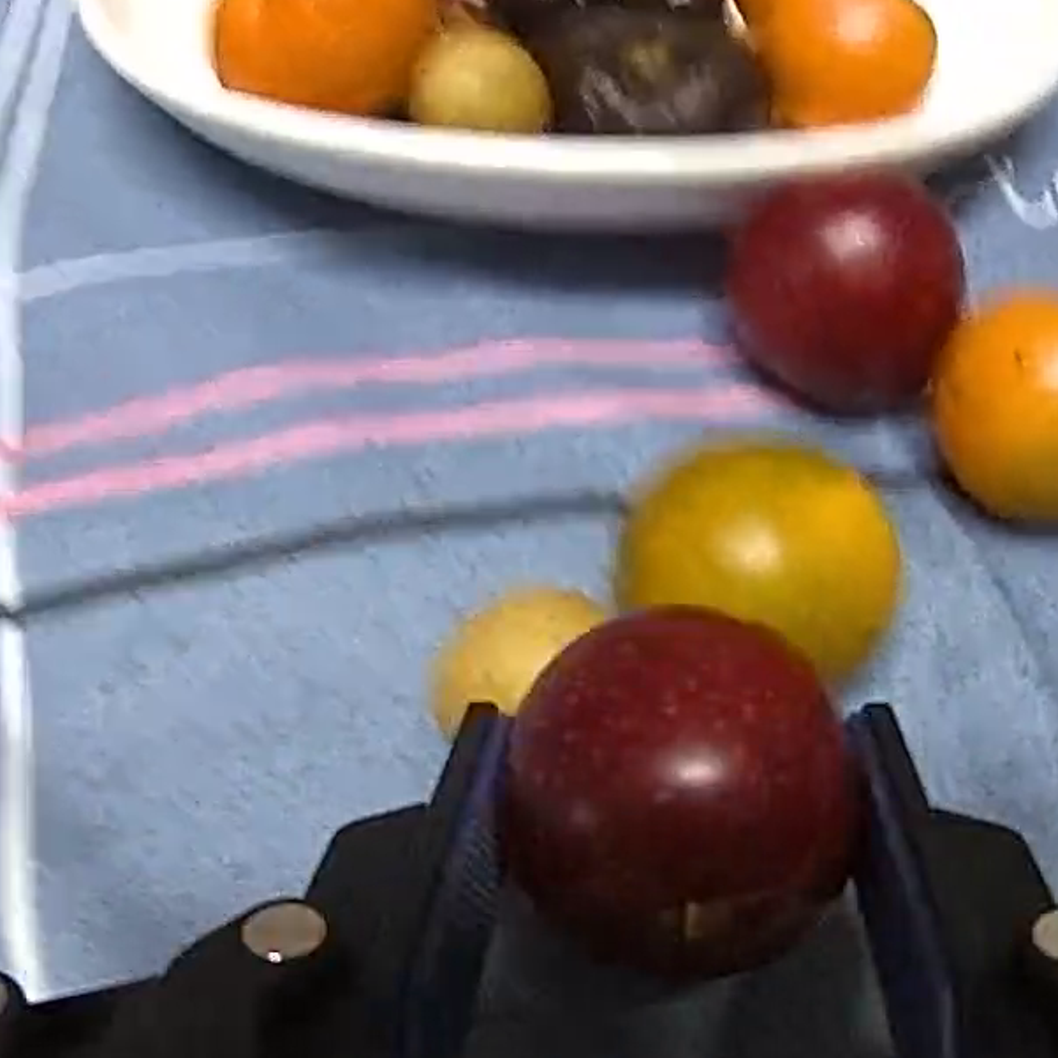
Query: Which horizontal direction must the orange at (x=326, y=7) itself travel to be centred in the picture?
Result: right
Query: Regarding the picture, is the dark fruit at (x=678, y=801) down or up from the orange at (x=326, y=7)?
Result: down
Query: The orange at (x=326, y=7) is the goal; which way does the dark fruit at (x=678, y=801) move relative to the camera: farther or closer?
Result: farther
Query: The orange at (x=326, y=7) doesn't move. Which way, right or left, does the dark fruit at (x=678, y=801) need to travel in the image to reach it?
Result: left
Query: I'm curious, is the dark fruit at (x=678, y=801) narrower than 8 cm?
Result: yes
